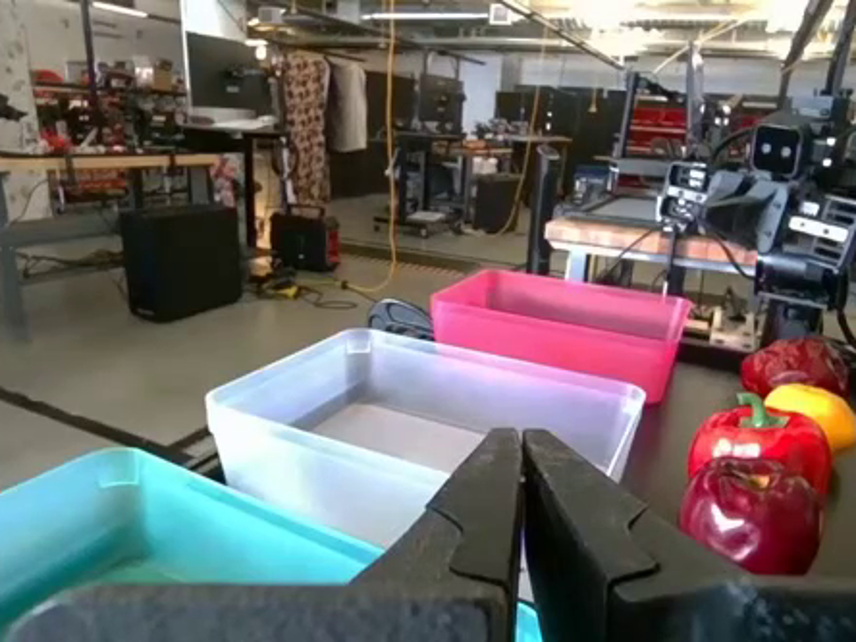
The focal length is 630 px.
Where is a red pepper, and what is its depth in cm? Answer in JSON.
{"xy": [745, 432], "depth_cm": 37.9}
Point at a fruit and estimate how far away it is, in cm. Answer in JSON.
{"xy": [749, 511], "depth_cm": 34.5}
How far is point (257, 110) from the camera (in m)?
4.42
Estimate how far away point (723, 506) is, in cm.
35.4
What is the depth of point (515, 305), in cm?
80.3
